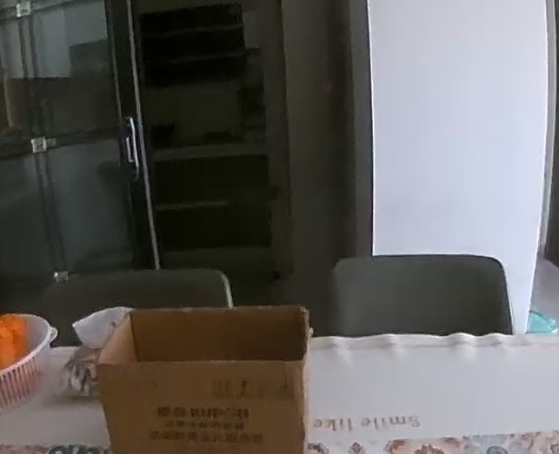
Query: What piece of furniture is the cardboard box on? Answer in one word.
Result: Table
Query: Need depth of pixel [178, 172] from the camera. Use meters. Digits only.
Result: 2.15
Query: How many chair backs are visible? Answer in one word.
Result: Two
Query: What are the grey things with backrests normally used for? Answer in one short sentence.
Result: They are used for sitting on.
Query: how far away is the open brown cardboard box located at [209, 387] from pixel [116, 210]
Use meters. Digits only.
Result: 1.40
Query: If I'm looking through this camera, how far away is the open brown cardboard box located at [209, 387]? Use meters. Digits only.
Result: 0.55
